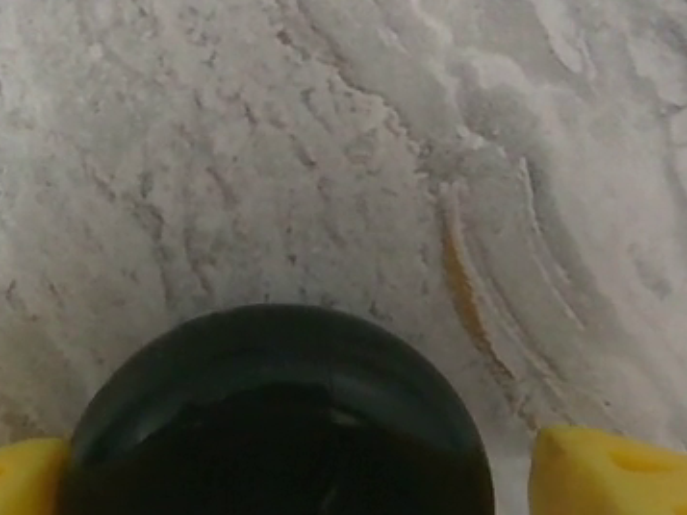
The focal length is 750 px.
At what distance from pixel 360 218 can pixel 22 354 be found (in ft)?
0.146

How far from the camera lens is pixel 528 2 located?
8.2 cm

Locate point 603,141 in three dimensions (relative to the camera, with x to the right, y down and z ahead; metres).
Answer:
(0.030, -0.014, 0.089)

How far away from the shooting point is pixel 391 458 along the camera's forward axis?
0.077 m

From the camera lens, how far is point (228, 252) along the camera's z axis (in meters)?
0.089

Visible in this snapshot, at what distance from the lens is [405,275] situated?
93 mm

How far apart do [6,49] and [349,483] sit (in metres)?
0.058

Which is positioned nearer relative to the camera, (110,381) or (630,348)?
(110,381)

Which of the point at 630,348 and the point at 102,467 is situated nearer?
the point at 102,467

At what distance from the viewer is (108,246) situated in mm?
87

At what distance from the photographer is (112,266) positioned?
0.288 ft

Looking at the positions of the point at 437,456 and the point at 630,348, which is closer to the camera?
the point at 437,456

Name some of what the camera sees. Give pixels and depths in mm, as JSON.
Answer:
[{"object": "black round charging case", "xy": [278, 481], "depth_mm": 75}]

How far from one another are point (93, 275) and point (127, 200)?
10mm

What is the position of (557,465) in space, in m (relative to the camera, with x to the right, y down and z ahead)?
(0.024, 0.024, 0.090)

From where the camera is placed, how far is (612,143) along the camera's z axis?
8.9 centimetres

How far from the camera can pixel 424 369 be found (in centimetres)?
8.3

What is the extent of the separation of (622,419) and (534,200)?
0.111ft
